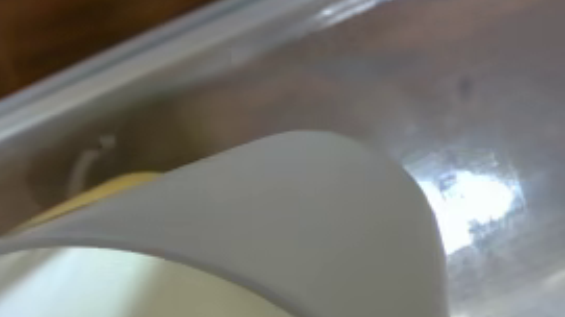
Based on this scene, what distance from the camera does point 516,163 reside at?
247mm

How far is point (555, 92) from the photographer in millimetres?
240

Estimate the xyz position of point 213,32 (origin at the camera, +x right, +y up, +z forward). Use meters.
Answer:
(-0.022, 0.043, 0.248)

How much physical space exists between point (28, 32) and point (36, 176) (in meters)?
0.05

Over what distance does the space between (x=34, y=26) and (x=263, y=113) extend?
3.13 inches

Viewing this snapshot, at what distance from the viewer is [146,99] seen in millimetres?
256

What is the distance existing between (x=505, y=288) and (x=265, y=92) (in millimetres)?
121

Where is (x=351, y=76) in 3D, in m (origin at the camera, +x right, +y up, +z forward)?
(0.025, 0.029, 0.246)

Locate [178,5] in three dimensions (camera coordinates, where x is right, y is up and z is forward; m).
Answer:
(-0.033, 0.051, 0.247)

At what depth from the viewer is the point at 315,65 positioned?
24.7cm

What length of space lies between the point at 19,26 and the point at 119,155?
52 mm

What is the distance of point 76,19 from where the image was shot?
0.25m

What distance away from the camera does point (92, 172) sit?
0.27m

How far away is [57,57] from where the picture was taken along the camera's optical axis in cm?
25.6

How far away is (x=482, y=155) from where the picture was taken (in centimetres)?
24.8

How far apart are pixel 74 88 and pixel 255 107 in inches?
2.42

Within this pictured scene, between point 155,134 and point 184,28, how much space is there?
0.04 m

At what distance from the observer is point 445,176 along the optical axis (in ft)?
0.82
